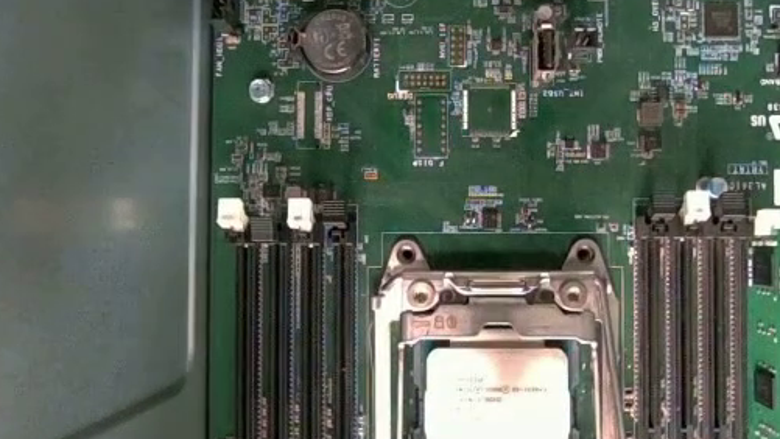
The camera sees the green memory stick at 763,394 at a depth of one hundred seventy-five millimetres.
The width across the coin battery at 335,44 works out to twenty-two millimetres.
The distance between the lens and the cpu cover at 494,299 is one hundred eighty-nine millimetres.
